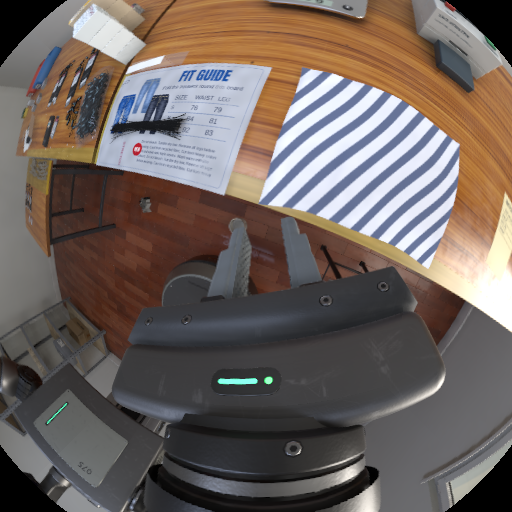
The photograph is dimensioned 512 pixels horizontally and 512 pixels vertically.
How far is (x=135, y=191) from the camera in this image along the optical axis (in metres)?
1.085

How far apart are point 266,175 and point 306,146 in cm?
6.0

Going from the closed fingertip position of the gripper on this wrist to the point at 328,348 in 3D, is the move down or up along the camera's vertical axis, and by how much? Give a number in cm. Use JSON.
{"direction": "down", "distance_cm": 4.2}

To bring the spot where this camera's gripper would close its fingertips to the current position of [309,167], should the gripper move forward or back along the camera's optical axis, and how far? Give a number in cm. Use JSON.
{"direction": "forward", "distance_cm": 4.8}

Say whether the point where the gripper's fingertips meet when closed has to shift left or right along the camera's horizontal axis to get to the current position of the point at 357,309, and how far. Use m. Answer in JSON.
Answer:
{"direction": "right", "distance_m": 0.023}

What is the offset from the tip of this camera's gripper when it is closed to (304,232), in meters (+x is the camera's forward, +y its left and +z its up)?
(0.800, -0.240, 0.102)

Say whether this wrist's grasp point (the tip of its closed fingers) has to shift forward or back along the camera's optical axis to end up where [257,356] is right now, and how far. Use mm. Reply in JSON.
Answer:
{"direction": "back", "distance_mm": 104}

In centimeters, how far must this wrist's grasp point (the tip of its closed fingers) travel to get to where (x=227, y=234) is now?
90.5

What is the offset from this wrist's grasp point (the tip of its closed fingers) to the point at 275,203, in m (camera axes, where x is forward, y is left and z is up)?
(0.067, -0.015, 0.043)

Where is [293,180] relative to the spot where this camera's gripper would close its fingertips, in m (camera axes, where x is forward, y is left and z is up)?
(0.056, -0.036, 0.069)

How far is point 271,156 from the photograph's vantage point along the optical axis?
0.205 meters

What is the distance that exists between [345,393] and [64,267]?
116.53 inches

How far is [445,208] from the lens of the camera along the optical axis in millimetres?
167

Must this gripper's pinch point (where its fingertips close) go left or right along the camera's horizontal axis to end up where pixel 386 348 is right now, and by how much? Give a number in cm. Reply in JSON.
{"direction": "right", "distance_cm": 2.6}

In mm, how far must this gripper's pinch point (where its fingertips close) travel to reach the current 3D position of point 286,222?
23

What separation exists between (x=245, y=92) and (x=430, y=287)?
138.4cm

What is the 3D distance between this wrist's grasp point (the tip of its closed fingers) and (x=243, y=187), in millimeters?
98

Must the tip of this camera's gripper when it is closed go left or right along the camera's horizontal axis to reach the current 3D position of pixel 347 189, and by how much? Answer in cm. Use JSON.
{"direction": "right", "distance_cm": 9.9}

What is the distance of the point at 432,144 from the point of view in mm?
148

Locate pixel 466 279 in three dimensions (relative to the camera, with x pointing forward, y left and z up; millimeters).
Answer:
(179, -354, -39)
